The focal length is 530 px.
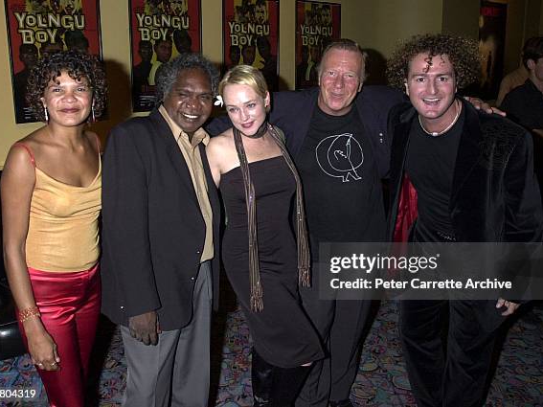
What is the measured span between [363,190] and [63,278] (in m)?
1.29

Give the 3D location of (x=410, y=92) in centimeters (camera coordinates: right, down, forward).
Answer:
(57, -46, 218)

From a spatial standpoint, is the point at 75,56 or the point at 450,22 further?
the point at 450,22

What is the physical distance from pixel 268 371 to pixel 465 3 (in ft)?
18.8

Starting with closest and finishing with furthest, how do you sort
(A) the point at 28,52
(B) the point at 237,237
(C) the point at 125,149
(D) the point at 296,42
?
(C) the point at 125,149 → (B) the point at 237,237 → (A) the point at 28,52 → (D) the point at 296,42

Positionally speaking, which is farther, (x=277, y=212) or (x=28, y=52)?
(x=28, y=52)

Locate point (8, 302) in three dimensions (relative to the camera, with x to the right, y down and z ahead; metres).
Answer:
(-1.53, 0.57, 3.07)

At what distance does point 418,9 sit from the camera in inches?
250

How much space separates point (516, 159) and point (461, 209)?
283 mm

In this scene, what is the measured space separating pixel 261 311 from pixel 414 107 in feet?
3.65

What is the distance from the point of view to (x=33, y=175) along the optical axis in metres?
1.65

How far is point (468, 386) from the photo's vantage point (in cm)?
235

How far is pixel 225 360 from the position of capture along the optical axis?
3.20m

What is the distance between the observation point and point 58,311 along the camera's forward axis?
1780 millimetres

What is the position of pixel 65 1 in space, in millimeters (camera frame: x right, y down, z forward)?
(-1464, -1437, 3755)

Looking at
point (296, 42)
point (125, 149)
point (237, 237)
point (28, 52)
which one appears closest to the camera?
point (125, 149)

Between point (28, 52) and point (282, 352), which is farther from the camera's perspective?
point (28, 52)

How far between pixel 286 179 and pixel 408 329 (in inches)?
37.9

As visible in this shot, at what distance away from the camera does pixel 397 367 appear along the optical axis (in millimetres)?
3166

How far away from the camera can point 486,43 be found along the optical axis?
719 centimetres

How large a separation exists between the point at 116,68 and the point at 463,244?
124 inches

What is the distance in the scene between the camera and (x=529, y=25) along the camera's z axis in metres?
8.57

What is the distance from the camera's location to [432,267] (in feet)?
7.79
